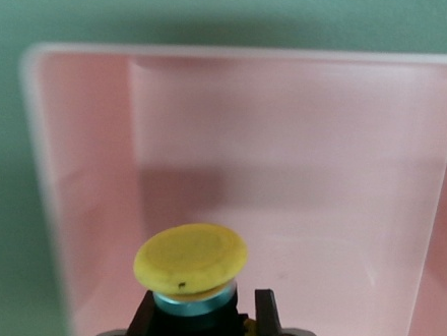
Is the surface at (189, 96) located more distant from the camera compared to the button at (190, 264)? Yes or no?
yes
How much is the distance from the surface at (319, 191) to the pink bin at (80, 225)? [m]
Best guess: 0.163 m.
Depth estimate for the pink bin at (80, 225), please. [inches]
I'd estimate 8.9 in.
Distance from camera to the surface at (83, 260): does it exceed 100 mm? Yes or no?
yes
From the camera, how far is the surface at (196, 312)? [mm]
It's 129 mm away.
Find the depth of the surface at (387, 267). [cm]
Maybe 30.1 cm.
